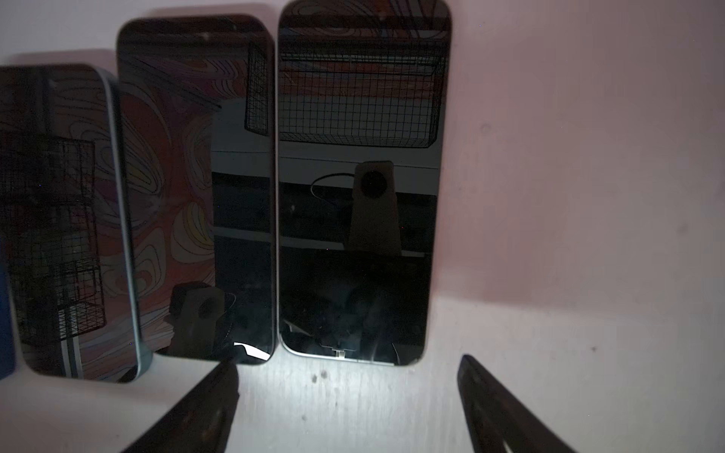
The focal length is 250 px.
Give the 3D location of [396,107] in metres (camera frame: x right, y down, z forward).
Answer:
(0.020, -0.049, 0.111)

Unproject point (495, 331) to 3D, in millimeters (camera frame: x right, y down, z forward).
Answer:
(70, 47, 121)

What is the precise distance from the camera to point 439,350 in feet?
0.410

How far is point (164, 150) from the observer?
0.118 metres

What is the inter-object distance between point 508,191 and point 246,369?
154 mm

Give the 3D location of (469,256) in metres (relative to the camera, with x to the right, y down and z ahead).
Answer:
(0.056, 0.013, 0.118)

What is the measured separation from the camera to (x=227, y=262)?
12.3cm

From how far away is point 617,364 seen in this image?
0.117m

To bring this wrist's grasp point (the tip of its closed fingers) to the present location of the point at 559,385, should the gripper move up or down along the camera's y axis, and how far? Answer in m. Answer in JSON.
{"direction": "down", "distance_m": 0.020}

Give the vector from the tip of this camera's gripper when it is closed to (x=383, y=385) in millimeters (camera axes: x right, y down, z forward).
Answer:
(17, 26, 35)

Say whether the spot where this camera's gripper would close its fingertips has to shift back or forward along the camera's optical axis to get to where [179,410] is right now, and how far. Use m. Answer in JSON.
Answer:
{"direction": "back", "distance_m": 0.025}

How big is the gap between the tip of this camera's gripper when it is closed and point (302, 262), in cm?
4.9

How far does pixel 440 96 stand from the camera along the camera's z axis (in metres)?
0.109

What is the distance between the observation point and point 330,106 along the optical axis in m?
0.113

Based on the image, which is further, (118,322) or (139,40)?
(118,322)

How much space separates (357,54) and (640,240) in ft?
0.475

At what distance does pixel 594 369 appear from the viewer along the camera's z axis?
0.119 m

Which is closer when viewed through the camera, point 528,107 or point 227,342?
point 528,107

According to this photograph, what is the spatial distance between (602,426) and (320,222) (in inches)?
6.42

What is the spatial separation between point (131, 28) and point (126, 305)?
0.123 meters

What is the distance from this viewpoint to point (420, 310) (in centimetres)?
12.0

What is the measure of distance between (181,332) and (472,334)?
5.76 inches

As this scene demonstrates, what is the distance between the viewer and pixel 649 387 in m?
0.117
